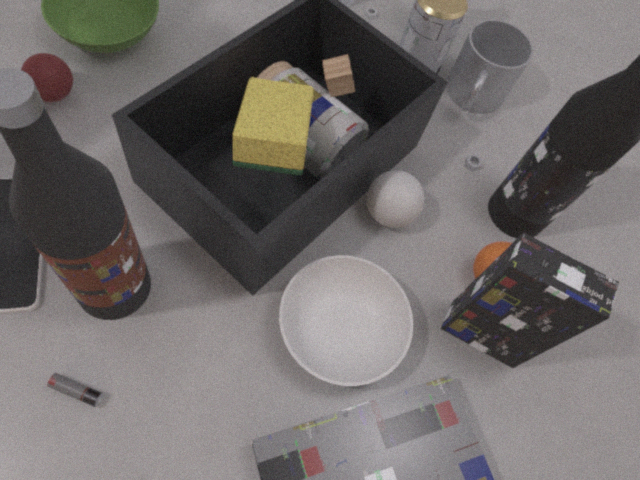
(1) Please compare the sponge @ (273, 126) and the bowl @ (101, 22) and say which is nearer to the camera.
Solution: the sponge
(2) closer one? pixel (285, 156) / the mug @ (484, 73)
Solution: pixel (285, 156)
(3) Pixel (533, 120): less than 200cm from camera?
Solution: yes
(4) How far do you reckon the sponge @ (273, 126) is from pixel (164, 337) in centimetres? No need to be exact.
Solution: 24cm
